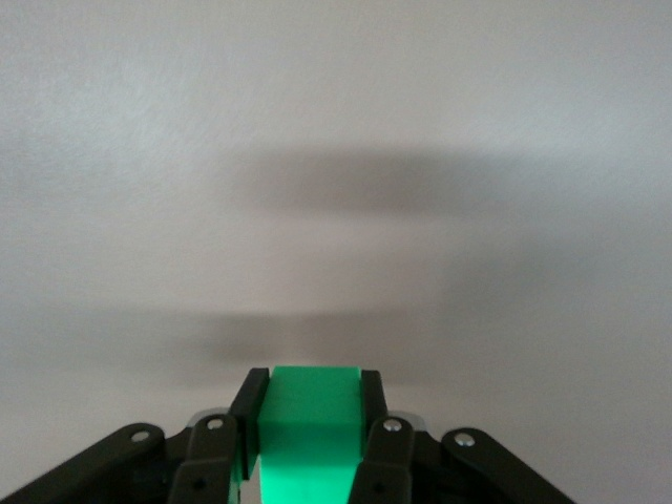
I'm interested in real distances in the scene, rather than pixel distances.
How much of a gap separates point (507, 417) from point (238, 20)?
0.247m

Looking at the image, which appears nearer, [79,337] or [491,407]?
[79,337]

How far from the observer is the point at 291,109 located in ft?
0.606

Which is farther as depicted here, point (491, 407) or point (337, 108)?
point (491, 407)

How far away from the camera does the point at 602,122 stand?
0.198 metres

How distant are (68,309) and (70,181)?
6.2 centimetres

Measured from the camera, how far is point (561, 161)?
201 mm

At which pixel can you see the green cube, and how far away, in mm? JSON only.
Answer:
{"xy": [310, 429], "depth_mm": 126}

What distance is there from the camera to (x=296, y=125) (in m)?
0.186

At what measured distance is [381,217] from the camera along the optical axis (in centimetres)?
20.0

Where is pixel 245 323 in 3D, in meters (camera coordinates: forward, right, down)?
(0.207, -0.048, 0.034)

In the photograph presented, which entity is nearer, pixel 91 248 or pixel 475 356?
pixel 91 248

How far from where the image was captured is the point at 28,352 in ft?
0.657

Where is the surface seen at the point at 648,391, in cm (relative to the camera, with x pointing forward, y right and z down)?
(23.7, 18.1, 7.9)

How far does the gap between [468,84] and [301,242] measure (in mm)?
108

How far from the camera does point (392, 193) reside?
0.198 meters

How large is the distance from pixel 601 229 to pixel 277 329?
176 mm

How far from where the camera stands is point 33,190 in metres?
0.183
